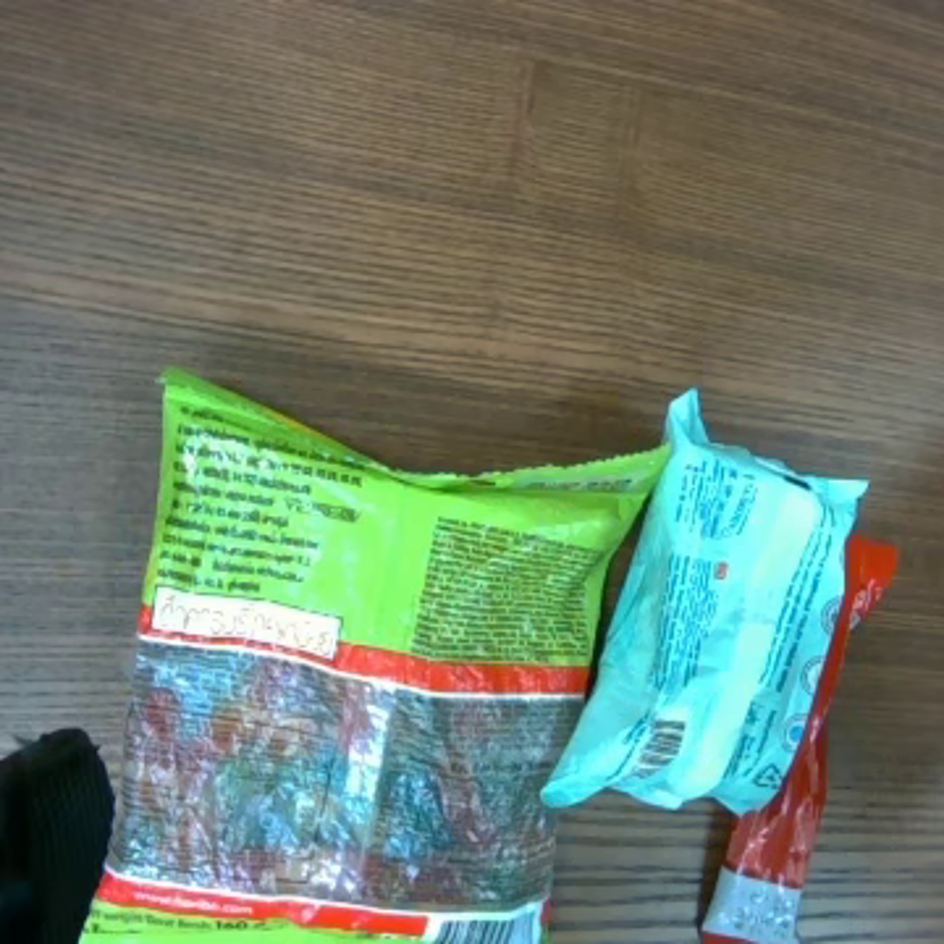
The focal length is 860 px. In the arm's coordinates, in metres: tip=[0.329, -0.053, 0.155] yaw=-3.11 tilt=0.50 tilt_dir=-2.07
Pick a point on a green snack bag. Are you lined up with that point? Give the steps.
Green snack bag: pixel (368, 612)
Where the gripper would land: (397, 581)
Gap right in the picture ≈ -0.007 m
Gap up in the picture ≈ -0.009 m
Picture right, in the arm's axes = (cos(yaw), sin(yaw)) = (cos(-3.11), sin(-3.11)) = (-1.000, -0.032)
Picture up, in the arm's axes = (-sin(yaw), cos(yaw)) = (0.032, -1.000)
Move = gap right · picture right + gap up · picture up = -0.007 · (-1.000, -0.032) + (-0.009) · (0.032, -1.000) = (0.007, 0.009) m
New position = tip + move = (0.329, -0.053) + (0.007, 0.009) = (0.336, -0.044) m
Distance to move = √(0.007² + 0.009²) = 0.011 m
Lined up (within 0.02 m)? 0.011 < 0.02, so yes
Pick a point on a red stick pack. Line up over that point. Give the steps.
Red stick pack: pixel (764, 874)
Where the gripper would land: (397, 581)
Gap right in the picture ≈ 0.124 m
Gap up in the picture ≈ -0.105 m
Picture right, in the arm's axes = (cos(yaw), sin(yaw)) = (cos(-3.11), sin(-3.11)) = (-1.000, -0.032)
Picture up, in the arm's axes = (-sin(yaw), cos(yaw)) = (0.032, -1.000)
Move = gap right · picture right + gap up · picture up = 0.124 · (-1.000, -0.032) + (-0.105) · (0.032, -1.000) = (-0.127, 0.101) m
New position = tip + move = (0.329, -0.053) + (-0.127, 0.101) = (0.202, 0.048) m
Distance to move = √((-0.127)² + 0.101²) = 0.162 m
Lined up before moving (within 0.02 m)? 0.162 ≥ 0.02, so no
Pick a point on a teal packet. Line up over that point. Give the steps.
Teal packet: pixel (688, 732)
Where the gripper would land: (397, 581)
Gap right in the picture ≈ 0.084 m
Gap up in the picture ≈ -0.047 m
Picture right, in the arm's axes = (cos(yaw), sin(yaw)) = (cos(-3.11), sin(-3.11)) = (-1.000, -0.032)
Picture up, in the arm's axes = (-sin(yaw), cos(yaw)) = (0.032, -1.000)
Move = gap right · picture right + gap up · picture up = 0.084 · (-1.000, -0.032) + (-0.047) · (0.032, -1.000) = (-0.086, 0.044) m
New position = tip + move = (0.329, -0.053) + (-0.086, 0.044) = (0.243, -0.009) m
Distance to move = √((-0.086)² + 0.044²) = 0.097 m
Lined up before moving (within 0.02 m)? 0.097 ≥ 0.02, so no
